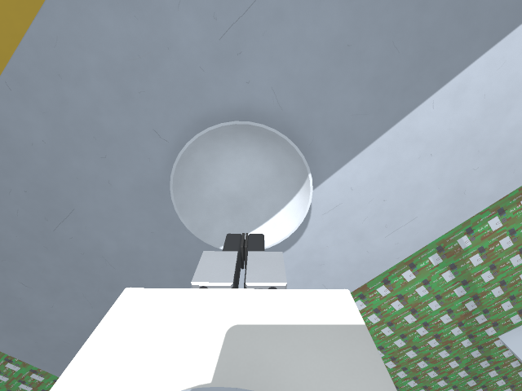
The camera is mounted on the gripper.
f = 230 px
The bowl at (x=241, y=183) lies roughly 15 cm from the fingertips.
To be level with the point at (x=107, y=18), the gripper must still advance 14 cm.
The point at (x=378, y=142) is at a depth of 30 cm.
